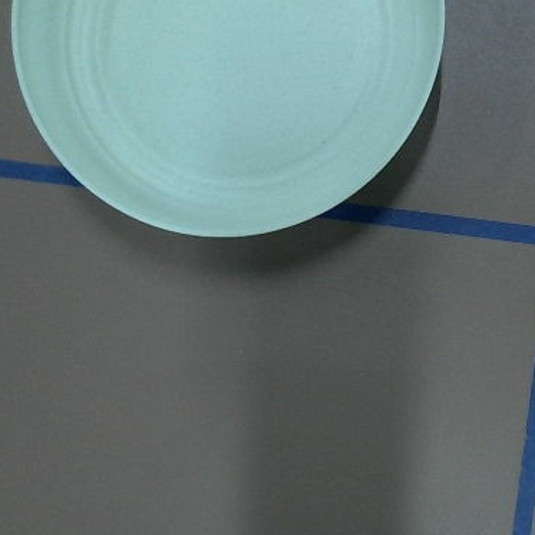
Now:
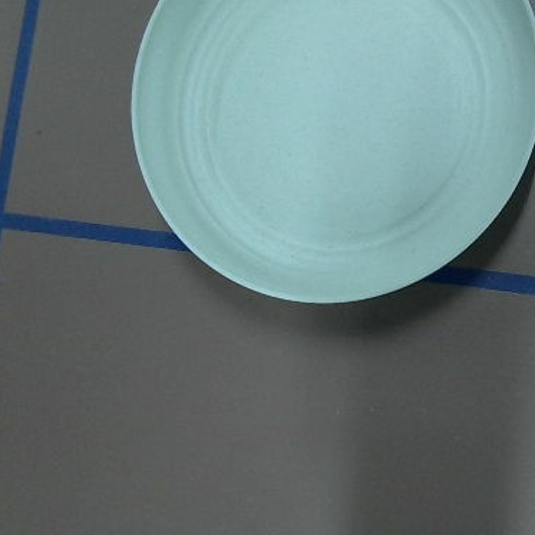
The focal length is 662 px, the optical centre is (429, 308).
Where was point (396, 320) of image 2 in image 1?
[300, 258]
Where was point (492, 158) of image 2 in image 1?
[395, 93]
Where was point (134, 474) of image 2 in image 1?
[24, 420]
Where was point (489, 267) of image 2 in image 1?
[393, 205]
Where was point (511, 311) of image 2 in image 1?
[415, 249]
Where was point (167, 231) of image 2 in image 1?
[56, 165]
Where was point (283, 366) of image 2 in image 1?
[182, 306]
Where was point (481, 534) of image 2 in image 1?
[385, 469]
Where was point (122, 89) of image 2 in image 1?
[4, 13]
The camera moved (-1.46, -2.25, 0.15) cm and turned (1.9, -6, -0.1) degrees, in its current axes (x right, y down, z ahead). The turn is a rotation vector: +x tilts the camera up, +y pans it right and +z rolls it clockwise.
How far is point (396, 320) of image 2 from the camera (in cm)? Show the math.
Match in image 1: (300, 258)
Lens distortion: small
Corrected for the turn = (300, 258) rotated by (-1.9, 6, 0.1) degrees = (371, 280)
Shift in y = 280 - 320 = -40 px
Pixels from centre = 280 - 308 = -28 px
Depth = (focal length × move down - pixels from centre × move ahead) / shift = (662 × (-2.25) - (-28) × 0.15) / (-40) = (-1489.5 - (-4.2)) / (-40) = -1485.3 / (-40) = 37.1 cm
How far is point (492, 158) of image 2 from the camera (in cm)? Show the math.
Match in image 1: (395, 93)
Lens distortion: small
Corrected for the turn = (395, 93) rotated by (-1.9, 6, 0.1) degrees = (465, 117)
Shift in y = 117 - 158 = -41 px
Pixels from centre = 117 - 308 = -191 px
Depth = (focal length × move down - pixels from centre × move ahead) / shift = (662 × (-2.25) - (-191) × 0.15) / (-41) = (-1489.5 - (-28.65)) / (-41) = -1460.85 / (-41) = 35.6 cm
